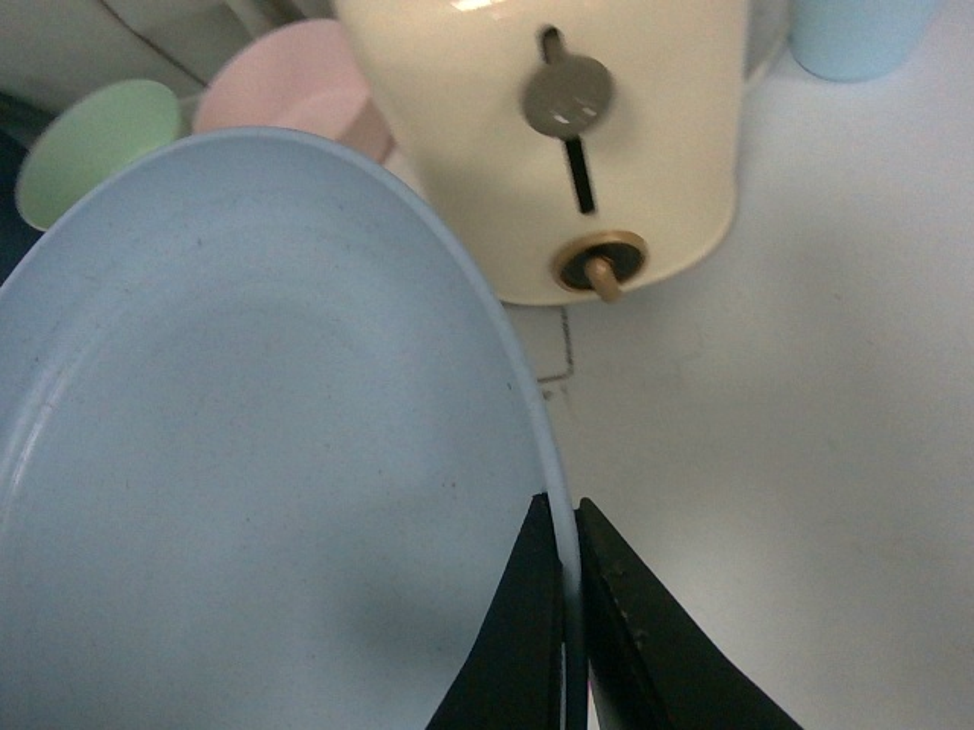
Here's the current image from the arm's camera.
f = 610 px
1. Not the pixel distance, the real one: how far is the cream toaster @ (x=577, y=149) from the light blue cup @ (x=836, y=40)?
18.4 centimetres.
